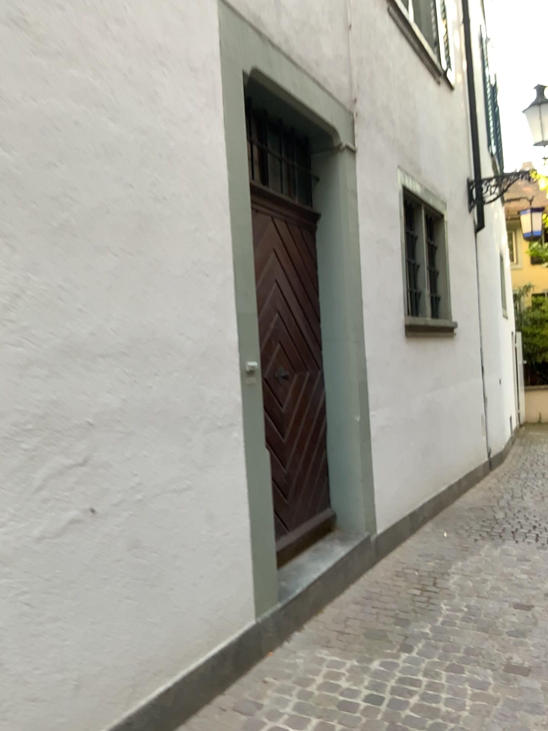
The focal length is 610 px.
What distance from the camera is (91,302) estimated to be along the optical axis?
2.11 m

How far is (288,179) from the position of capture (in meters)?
4.02

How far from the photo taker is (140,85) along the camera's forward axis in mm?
2381

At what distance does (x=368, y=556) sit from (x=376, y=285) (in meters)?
2.00

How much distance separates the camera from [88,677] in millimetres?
2014

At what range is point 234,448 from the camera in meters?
2.89

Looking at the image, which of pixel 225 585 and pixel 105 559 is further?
pixel 225 585

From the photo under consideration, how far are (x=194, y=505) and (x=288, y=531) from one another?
4.61ft

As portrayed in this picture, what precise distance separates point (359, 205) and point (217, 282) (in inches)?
80.7

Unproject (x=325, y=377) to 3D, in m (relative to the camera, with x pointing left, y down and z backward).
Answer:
(-0.38, 0.14, -4.39)

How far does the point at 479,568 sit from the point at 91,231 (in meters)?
3.33

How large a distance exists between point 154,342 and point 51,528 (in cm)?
80

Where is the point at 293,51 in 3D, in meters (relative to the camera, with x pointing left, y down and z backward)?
(-0.13, -1.82, -3.64)

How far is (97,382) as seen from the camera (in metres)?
2.12

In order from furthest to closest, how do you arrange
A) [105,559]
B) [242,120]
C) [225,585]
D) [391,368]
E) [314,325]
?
[391,368] > [314,325] > [242,120] > [225,585] > [105,559]

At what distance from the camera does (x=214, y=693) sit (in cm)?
253

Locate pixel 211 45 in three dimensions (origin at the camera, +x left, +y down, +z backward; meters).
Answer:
(0.28, -1.43, -2.81)

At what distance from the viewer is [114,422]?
86.1 inches

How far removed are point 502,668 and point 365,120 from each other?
3.81m

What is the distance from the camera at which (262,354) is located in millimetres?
3682

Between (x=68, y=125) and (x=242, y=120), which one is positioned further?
(x=242, y=120)

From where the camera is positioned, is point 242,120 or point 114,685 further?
point 242,120

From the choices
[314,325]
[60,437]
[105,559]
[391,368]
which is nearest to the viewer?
[60,437]
